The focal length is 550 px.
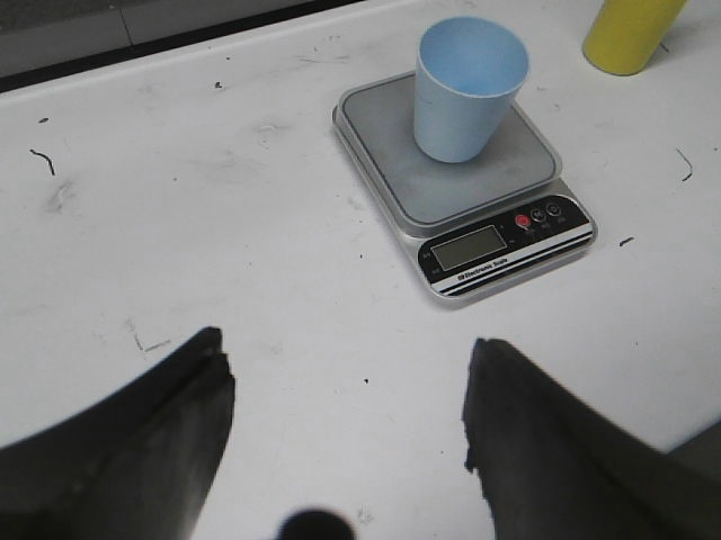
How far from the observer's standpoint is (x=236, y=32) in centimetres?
54.1

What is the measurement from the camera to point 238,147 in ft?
1.531

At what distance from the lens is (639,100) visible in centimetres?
52.9

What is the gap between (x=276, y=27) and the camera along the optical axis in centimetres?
54.7

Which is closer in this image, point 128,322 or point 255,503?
point 255,503

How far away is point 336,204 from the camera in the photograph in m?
0.444

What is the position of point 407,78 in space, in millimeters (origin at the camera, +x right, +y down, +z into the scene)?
(39, -141, 467)

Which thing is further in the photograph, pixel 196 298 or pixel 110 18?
pixel 110 18

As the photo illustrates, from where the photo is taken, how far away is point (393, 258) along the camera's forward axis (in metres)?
0.422

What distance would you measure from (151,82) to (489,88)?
0.299m

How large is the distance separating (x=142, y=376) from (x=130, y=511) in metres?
0.023

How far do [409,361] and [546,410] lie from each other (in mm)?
300

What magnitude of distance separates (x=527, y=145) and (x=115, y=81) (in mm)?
362

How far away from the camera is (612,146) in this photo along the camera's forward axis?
1.630 ft

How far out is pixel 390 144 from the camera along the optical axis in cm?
43.0

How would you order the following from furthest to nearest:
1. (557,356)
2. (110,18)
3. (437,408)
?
(110,18), (557,356), (437,408)

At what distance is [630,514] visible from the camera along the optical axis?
0.214 ft

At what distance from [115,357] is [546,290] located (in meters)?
0.309

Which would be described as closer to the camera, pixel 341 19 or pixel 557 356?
pixel 557 356

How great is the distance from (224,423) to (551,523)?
6.4 centimetres

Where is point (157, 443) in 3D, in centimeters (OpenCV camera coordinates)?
(-3.0, 2.9, 8.2)

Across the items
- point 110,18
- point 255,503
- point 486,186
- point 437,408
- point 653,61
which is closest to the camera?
point 255,503

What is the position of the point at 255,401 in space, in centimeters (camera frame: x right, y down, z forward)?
(-6.9, 10.2, 36.0)
